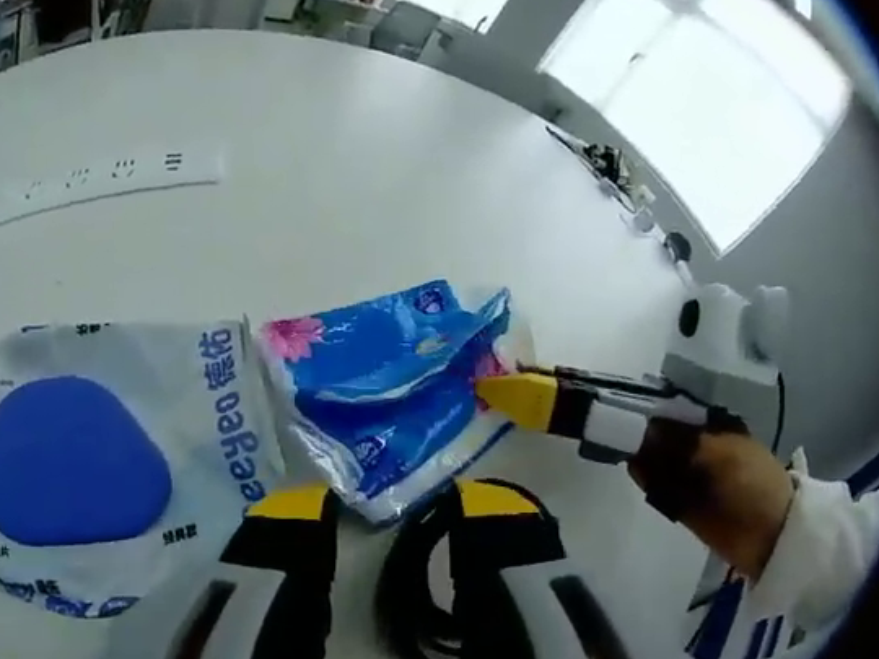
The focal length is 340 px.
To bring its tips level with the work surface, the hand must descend 38 mm.
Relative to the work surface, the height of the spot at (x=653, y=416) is 86 mm.
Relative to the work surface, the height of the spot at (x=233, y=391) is 19 mm.
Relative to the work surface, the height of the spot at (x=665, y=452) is 84 mm.
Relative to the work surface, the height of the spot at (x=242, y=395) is 21 mm.
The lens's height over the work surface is 159 mm.
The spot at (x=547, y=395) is 45 mm above the work surface.
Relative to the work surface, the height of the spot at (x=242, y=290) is 0 mm.
